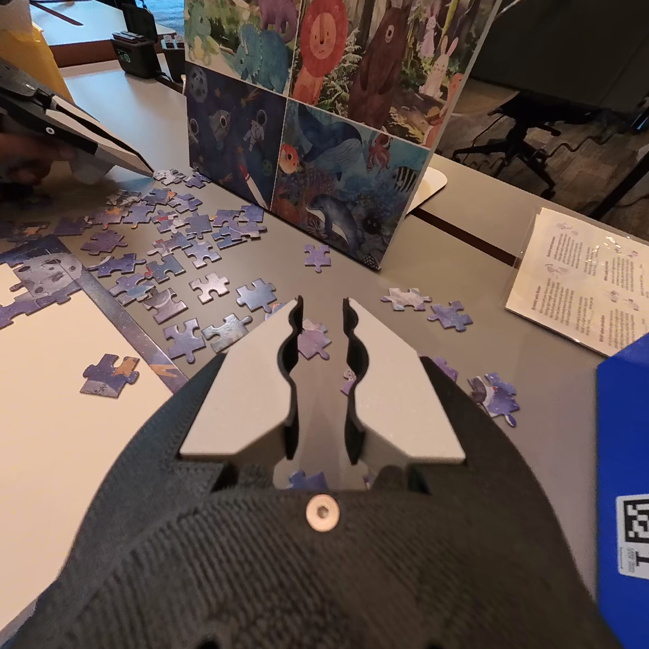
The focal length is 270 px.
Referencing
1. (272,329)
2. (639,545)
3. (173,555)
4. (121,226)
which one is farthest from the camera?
(121,226)

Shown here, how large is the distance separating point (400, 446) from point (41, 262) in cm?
36.1

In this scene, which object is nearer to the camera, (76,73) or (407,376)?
(407,376)

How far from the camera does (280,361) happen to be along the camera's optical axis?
92 mm

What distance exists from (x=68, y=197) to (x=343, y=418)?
1.323ft

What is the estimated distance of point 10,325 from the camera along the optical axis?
0.221 metres

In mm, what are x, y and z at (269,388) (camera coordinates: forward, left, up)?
(81, 16, -19)

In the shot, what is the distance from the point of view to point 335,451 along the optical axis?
7.24 inches

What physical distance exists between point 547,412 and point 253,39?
0.413 meters

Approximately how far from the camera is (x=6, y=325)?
22.1 cm

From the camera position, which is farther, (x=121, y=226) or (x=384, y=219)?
(x=121, y=226)

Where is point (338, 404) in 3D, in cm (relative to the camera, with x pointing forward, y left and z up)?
(20.3, -1.0, -5.9)

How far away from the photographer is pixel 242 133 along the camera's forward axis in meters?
0.303

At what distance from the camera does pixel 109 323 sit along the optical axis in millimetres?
228

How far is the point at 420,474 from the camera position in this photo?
6.2cm

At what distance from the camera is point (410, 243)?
31.4 centimetres

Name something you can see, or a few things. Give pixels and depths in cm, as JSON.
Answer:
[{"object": "partly built puzzle board", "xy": [52, 351], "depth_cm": 21.1}, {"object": "blue box", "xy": [625, 456], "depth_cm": 17.0}, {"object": "printed sheet", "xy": [579, 273], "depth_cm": 29.9}]

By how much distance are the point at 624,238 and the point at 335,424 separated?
437mm
